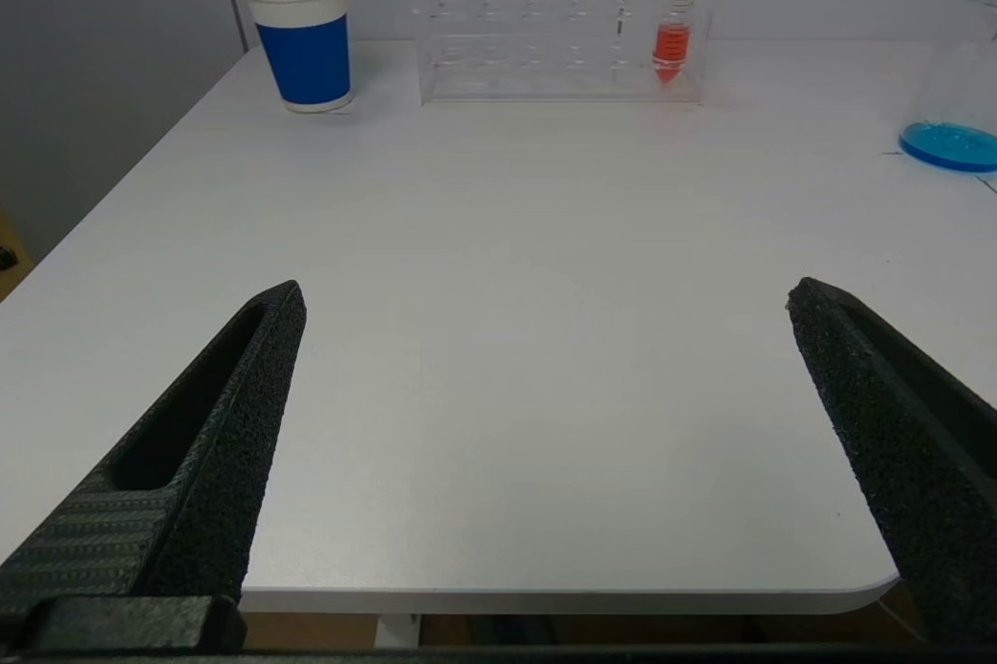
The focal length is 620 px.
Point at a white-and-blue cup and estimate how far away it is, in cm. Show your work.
Position in the image: (299, 8)
Edge pixels: (264, 45), (347, 41)
Size in the image = sqrt((347 - 264)^2 + (45 - 41)^2) = 83 px
Actual size: about 6.4 cm
Distance = focal length * actual size / size in the image = 620 * 6.4 / 83 = 47.8 cm
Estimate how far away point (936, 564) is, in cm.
7.8
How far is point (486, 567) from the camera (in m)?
0.215
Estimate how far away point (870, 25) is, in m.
0.653
